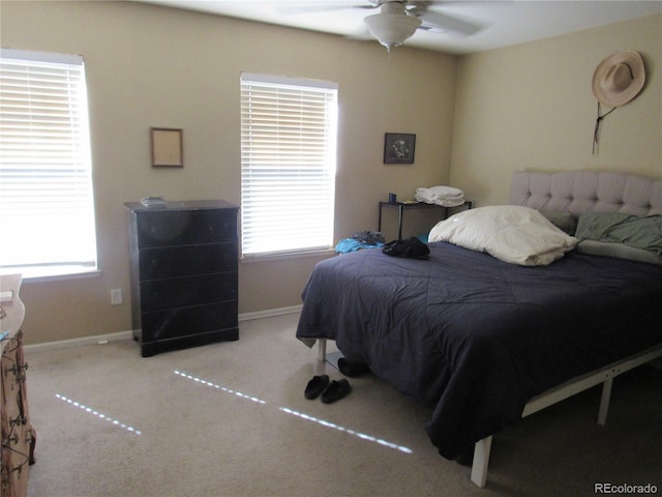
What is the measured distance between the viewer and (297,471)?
6.68ft

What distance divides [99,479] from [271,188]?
8.14 feet

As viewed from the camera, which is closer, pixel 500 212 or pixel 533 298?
pixel 533 298

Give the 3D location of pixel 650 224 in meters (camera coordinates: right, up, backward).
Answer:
(2.06, 0.16, -2.88)

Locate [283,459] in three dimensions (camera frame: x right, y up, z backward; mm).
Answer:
(-224, -1001, -2117)

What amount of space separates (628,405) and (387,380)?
1.60m

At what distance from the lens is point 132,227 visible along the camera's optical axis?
3051 millimetres

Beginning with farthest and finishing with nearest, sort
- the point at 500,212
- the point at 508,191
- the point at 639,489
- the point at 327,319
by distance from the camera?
the point at 508,191
the point at 500,212
the point at 327,319
the point at 639,489

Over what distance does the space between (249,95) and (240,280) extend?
1.53m

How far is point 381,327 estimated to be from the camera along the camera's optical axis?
231 cm

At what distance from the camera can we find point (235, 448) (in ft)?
7.16

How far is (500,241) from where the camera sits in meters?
2.99

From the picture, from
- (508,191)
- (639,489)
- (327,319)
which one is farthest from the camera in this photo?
(508,191)

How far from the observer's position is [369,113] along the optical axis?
4137mm

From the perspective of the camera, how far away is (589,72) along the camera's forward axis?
3.44 meters

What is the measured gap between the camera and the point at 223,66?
344 centimetres

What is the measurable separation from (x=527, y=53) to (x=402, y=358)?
3.10 metres

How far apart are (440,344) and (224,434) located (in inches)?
47.3

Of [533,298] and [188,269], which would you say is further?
[188,269]

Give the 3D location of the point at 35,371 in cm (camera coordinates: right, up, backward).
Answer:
(-190, -79, -286)

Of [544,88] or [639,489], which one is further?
[544,88]

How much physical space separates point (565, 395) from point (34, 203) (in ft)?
11.2

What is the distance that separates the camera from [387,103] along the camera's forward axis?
421 centimetres
